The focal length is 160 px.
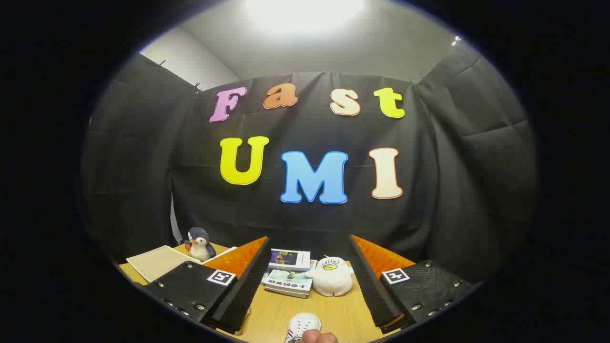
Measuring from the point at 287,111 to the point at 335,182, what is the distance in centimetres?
58.5

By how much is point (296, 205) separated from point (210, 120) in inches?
39.88

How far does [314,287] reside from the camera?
0.438 m

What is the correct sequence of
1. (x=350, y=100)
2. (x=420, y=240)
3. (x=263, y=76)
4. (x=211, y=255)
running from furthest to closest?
(x=263, y=76) > (x=350, y=100) > (x=420, y=240) > (x=211, y=255)

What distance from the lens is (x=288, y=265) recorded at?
1.765ft

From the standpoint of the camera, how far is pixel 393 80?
0.863 meters

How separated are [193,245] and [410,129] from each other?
1388mm

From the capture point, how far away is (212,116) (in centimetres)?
98.6

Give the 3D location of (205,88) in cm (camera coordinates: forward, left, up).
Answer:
(129.5, 130.1, 127.2)

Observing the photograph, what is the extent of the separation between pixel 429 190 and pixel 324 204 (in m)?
0.640

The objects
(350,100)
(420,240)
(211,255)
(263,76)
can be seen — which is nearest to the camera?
(211,255)

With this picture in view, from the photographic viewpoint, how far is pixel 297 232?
0.825 m

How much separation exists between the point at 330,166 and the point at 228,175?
2.062ft

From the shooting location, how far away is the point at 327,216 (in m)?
0.811

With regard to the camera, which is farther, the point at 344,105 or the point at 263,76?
the point at 263,76

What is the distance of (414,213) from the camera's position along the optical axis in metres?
0.731

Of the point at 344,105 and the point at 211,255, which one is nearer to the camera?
the point at 211,255

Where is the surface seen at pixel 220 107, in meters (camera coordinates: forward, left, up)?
(0.989, 0.720, 0.648)

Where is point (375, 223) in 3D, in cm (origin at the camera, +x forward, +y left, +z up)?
(76.9, -35.6, -28.5)

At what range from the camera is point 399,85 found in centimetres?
85.0

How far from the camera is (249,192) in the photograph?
0.878 metres

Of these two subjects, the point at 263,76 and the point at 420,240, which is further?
the point at 263,76

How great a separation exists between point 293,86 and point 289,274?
1.250 m
